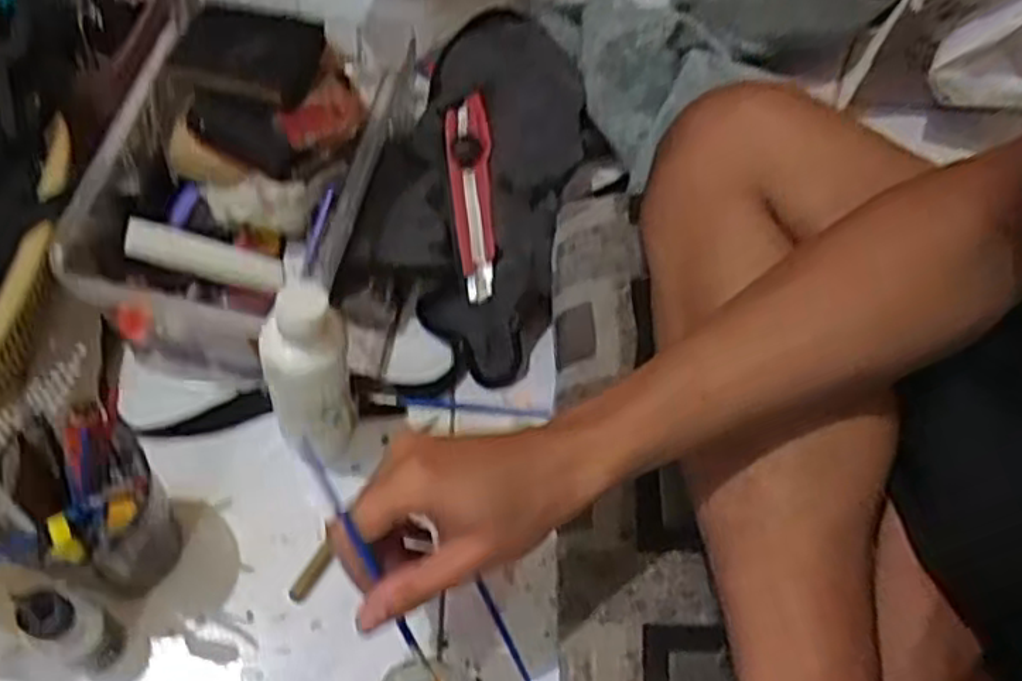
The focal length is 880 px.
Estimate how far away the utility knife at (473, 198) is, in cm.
63.8
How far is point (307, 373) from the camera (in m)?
0.50
